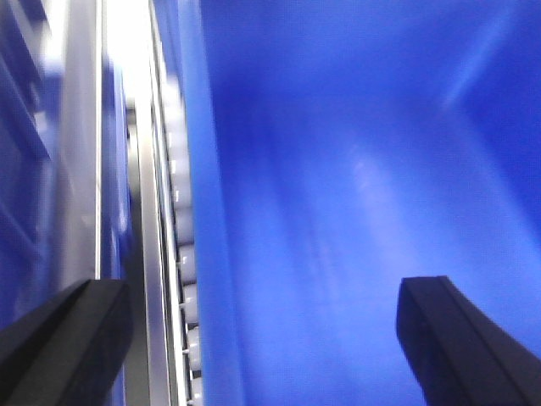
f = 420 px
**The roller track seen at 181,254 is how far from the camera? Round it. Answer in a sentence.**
From where the picture was taken, the roller track seen at 181,254 is about 15 inches away.

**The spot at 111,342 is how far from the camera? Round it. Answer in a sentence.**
From where the picture was taken, the spot at 111,342 is about 4 inches away.

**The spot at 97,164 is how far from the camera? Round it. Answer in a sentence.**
From where the picture was taken, the spot at 97,164 is about 15 inches away.

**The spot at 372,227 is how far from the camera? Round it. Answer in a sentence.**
From where the picture was taken, the spot at 372,227 is about 16 inches away.

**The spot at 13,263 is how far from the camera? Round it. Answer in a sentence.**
From where the picture was taken, the spot at 13,263 is about 11 inches away.

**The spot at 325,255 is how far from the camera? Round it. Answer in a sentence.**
From where the picture was taken, the spot at 325,255 is about 15 inches away.

